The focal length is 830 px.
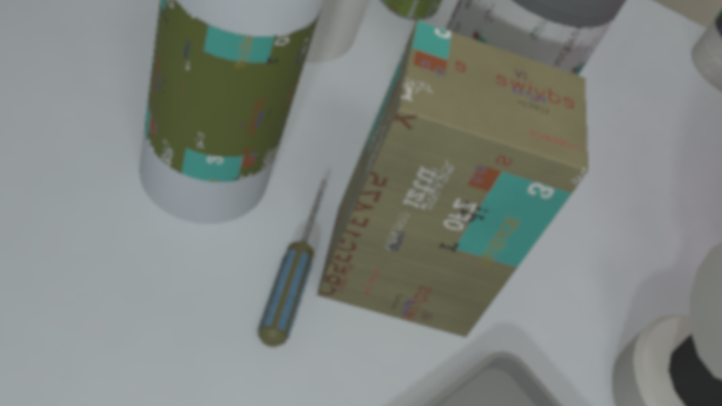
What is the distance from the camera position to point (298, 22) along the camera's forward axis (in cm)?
38.2

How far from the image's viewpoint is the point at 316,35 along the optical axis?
57.2cm

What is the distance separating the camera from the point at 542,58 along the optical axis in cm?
45.8

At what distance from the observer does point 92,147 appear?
19.77 inches

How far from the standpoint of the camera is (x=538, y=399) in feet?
1.535

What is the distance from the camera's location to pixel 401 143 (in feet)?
1.227

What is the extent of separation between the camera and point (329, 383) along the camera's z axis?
0.452 metres

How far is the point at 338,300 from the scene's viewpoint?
0.481 m
